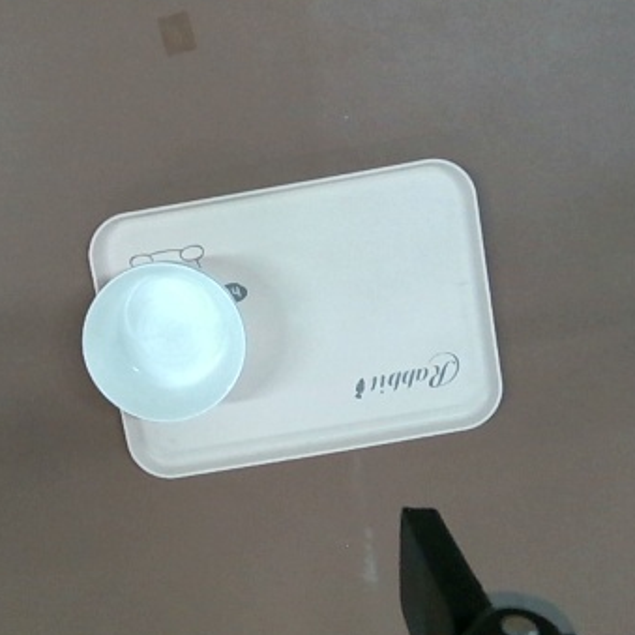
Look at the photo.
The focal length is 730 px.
Q: Reply with right or left: which side of the white bowl at 163,330 is the tray at 354,274 on in the image?
A: right
Q: Is a finger opening of 8 inches too small for the white bowl at 163,330?
A: nope
